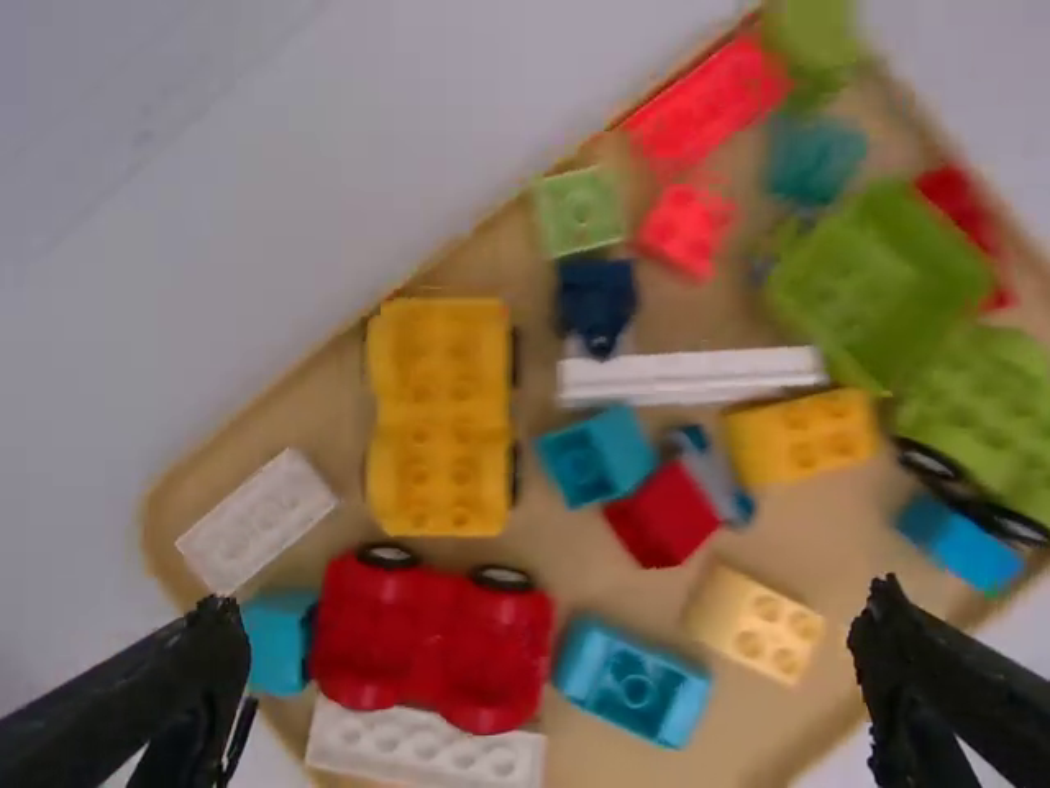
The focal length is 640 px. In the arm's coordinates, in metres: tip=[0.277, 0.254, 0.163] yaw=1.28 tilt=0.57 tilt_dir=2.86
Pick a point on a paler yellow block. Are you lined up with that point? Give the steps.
Paler yellow block: pixel (753, 624)
Going straight down, the gripper lands at: (544, 527)
Error right in the picture ≈ 0.087 m
Error up in the picture ≈ -0.040 m
Picture right, in the arm's axes = (cos(yaw), sin(yaw)) = (cos(1.28), sin(1.28)) = (0.287, 0.958)
Picture up, in the arm's axes = (-sin(yaw), cos(yaw)) = (-0.958, 0.287)
Move = error right × picture right + error up × picture up = 0.087 × (0.287, 0.958) + (-0.040) × (-0.958, 0.287) = (0.063, 0.072) m
Goal = tip + move = (0.277, 0.254) + (0.063, 0.072) = (0.340, 0.326) m
Distance to move = √(0.063² + 0.072²) = 0.096 m
Lined up (within 0.02 m)? 0.096 ≥ 0.02, so no
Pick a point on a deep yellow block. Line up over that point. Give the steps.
Deep yellow block: pixel (801, 434)
Going straight down, the gripper lands at: (544, 527)
Error right in the picture ≈ 0.108 m
Error up in the picture ≈ 0.040 m
Picture right, in the arm's axes = (cos(yaw), sin(yaw)) = (cos(1.28), sin(1.28)) = (0.287, 0.958)
Picture up, in the arm's axes = (-sin(yaw), cos(yaw)) = (-0.958, 0.287)
Move = error right × picture right + error up × picture up = 0.108 × (0.287, 0.958) + 0.040 × (-0.958, 0.287) = (-0.007, 0.115) m
Goal = tip + move = (0.277, 0.254) + (-0.007, 0.115) = (0.270, 0.369) m
Distance to move = √((-0.007)² + 0.115²) = 0.115 m
Already lined up (within 0.02 m)? 0.115 ≥ 0.02, so no
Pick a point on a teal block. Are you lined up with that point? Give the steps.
Teal block: pixel (634, 682)
Going straight down, the gripper lands at: (544, 527)
Error right in the picture ≈ 0.037 m
Error up in the picture ≈ -0.062 m
Picture right, in the arm's axes = (cos(yaw), sin(yaw)) = (cos(1.28), sin(1.28)) = (0.287, 0.958)
Picture up, in the arm's axes = (-sin(yaw), cos(yaw)) = (-0.958, 0.287)
Move = error right × picture right + error up × picture up = 0.037 × (0.287, 0.958) + (-0.062) × (-0.958, 0.287) = (0.070, 0.018) m
Goal = tip + move = (0.277, 0.254) + (0.070, 0.018) = (0.347, 0.272) m
Distance to move = √(0.070² + 0.018²) = 0.072 m
Lined up (within 0.02 m)? 0.072 ≥ 0.02, so no
